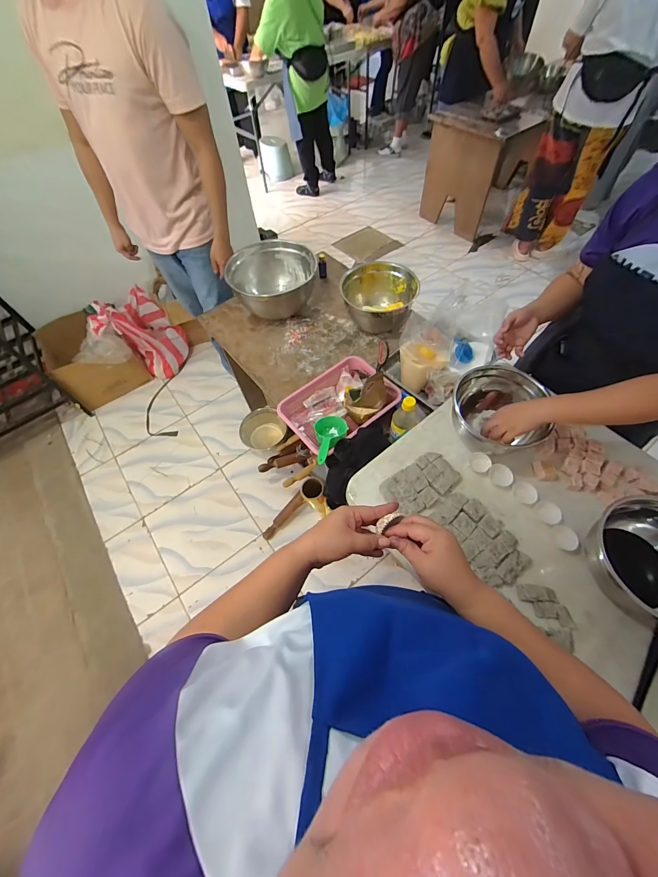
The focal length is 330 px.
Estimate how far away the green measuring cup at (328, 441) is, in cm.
89.3
